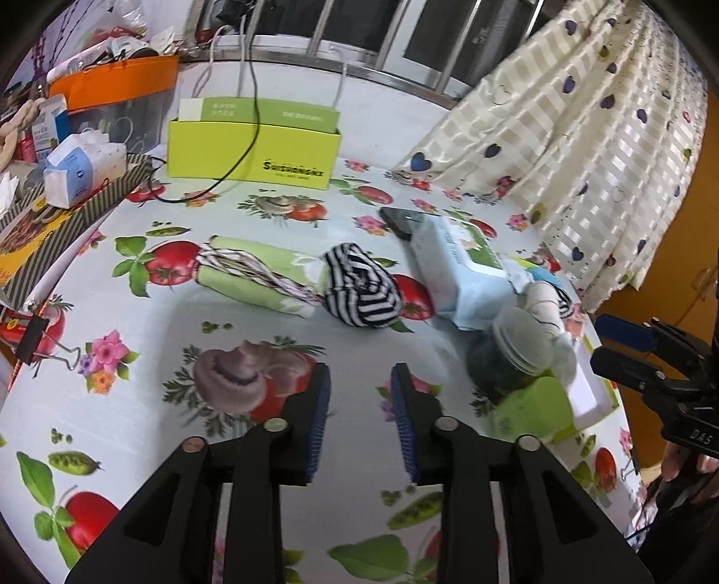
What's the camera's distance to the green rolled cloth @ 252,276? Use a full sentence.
The estimated depth of the green rolled cloth @ 252,276 from the camera is 20.3 centimeters.
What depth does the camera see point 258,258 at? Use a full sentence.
Seen from the camera, point 258,258 lies at a depth of 20.8 centimeters.
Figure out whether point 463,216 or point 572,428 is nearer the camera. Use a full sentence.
Measured from the camera, the closer of point 572,428 and point 463,216 is point 572,428.
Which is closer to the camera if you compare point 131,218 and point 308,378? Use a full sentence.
In the depth comparison of point 131,218 and point 308,378, the closer one is point 308,378.
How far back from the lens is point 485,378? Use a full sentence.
The camera is separated from point 485,378 by 22.7 centimeters.
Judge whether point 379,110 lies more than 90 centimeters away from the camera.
No.
